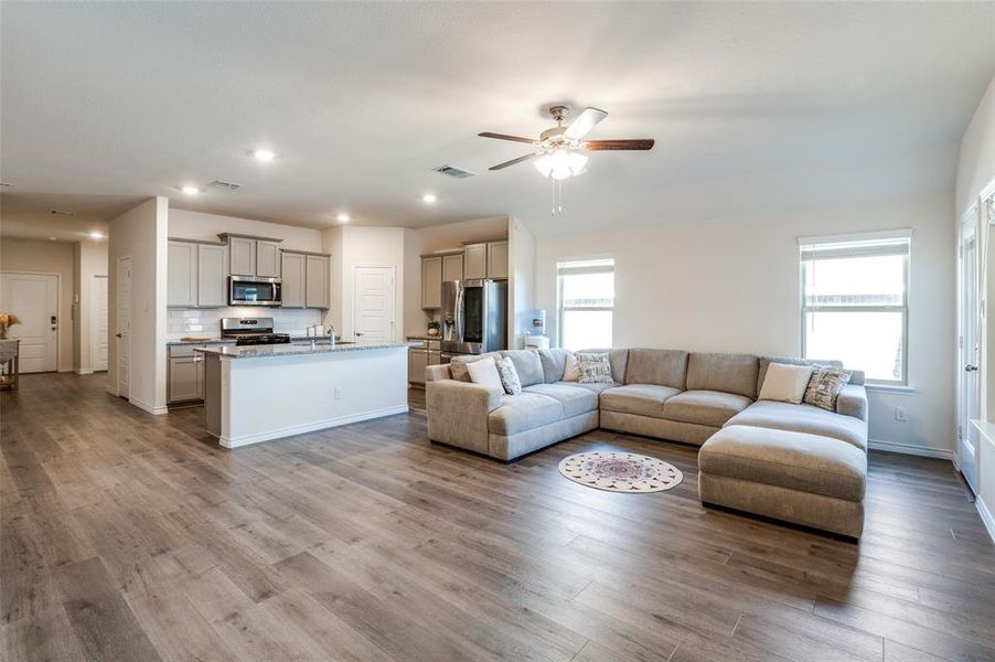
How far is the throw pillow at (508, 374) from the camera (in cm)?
477.0
